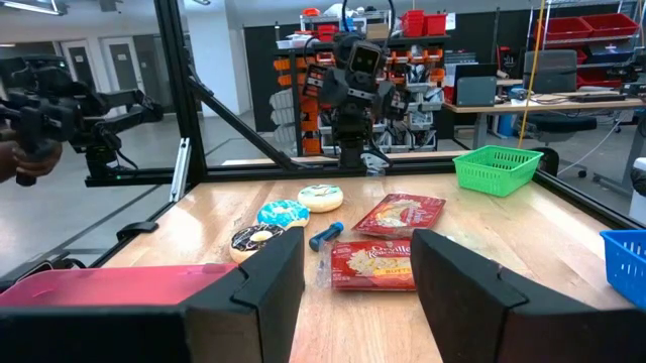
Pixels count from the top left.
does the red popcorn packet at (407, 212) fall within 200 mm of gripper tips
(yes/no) no
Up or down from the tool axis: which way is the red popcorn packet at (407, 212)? down
